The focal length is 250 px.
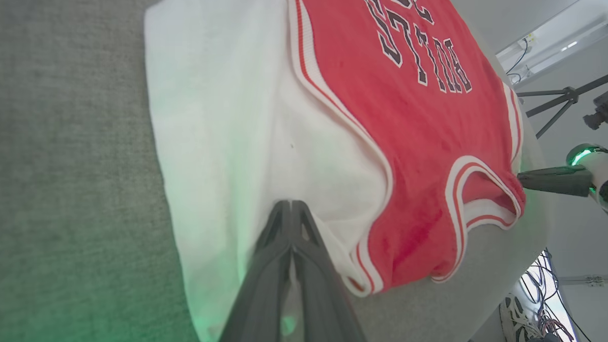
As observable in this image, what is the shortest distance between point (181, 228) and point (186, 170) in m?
0.02

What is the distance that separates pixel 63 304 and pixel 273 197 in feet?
0.21

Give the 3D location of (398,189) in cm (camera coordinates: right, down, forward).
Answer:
(4.7, 0.9, 13.0)

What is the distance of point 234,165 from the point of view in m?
0.09

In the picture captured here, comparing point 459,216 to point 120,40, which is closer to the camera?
point 120,40

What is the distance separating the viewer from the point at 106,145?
0.07m

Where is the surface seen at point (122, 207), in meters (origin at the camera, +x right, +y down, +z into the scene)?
(-0.055, 0.011, 0.073)

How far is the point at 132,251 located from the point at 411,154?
0.458 feet

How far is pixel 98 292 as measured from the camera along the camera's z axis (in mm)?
67

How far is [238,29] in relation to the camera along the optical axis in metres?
0.10

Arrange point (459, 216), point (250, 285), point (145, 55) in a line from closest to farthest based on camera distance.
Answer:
1. point (250, 285)
2. point (145, 55)
3. point (459, 216)

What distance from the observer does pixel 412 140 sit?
0.500ft

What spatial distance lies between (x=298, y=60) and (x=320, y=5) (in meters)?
0.05

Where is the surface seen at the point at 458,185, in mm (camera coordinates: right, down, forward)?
(103, 10, 172)

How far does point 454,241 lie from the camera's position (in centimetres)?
14.4

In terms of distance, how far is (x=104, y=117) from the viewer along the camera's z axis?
0.243 feet

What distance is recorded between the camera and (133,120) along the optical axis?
7.9 cm

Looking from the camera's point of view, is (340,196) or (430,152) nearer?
(340,196)

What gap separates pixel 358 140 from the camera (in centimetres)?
11.4

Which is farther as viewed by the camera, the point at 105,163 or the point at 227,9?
the point at 227,9

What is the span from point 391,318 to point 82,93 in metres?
0.16

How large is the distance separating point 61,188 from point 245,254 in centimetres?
5.5

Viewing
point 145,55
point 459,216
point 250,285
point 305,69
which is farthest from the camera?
point 459,216
